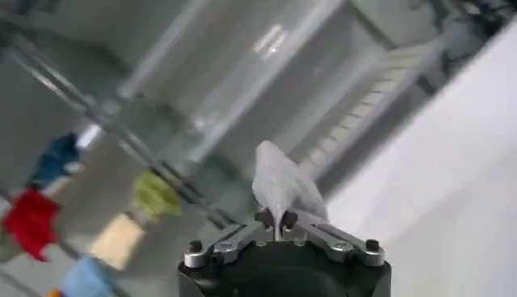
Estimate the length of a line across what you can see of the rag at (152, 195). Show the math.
Real size ≈ 20.5 cm
Edges: (134, 181), (176, 215)
Apparent size = √((176 − 134)² + (215 − 181)²) = 54 px
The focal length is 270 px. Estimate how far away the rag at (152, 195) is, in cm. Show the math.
Depth = focal length × real size ÷ apparent size = 270 × 20.5 ÷ 54 = 102.5 cm
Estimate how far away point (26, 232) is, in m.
1.370
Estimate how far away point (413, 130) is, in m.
0.549
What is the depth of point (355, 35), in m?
1.234
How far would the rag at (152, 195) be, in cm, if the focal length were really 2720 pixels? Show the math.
Depth = focal length × real size ÷ apparent size = 2720 × 20.5 ÷ 54 = 1032.6 cm
